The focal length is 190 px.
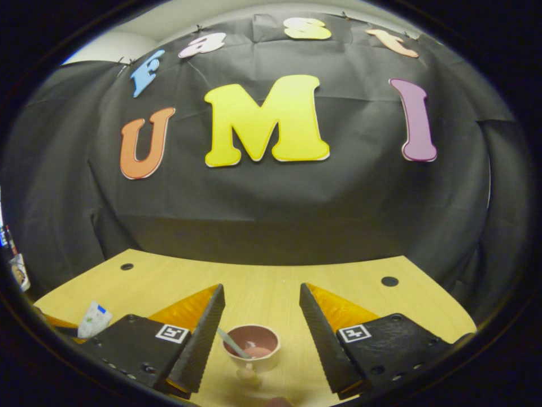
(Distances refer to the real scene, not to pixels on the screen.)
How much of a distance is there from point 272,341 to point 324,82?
2.176 ft

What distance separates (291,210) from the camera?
0.478m

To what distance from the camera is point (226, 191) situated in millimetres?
493

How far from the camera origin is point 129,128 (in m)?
0.518

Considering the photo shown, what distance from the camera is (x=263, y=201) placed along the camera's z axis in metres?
0.482

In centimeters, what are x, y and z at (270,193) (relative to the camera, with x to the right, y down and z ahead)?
(-0.1, -2.9, 47.5)

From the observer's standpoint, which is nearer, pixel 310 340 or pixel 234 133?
pixel 310 340

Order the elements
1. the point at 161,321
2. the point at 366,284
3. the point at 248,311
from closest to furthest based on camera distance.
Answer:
the point at 161,321 → the point at 248,311 → the point at 366,284

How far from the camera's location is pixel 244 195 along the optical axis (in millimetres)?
487

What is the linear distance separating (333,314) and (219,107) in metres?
0.582

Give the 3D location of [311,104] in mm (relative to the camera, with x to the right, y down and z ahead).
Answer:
(111, -302, 416)

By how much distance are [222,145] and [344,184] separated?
0.350 metres

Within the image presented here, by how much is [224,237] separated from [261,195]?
18.7cm

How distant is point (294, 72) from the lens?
1.355ft

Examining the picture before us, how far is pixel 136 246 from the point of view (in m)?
0.592

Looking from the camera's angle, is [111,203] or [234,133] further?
[111,203]

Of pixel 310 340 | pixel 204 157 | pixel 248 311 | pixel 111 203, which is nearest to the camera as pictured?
pixel 310 340

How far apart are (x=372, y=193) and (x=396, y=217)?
12.7 cm

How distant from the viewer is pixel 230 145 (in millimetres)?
472

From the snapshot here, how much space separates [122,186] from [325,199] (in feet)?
2.410

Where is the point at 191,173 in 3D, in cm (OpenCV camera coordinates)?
(-23.7, -10.4, 49.9)

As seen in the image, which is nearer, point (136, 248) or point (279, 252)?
point (279, 252)

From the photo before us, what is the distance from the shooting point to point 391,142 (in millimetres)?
384
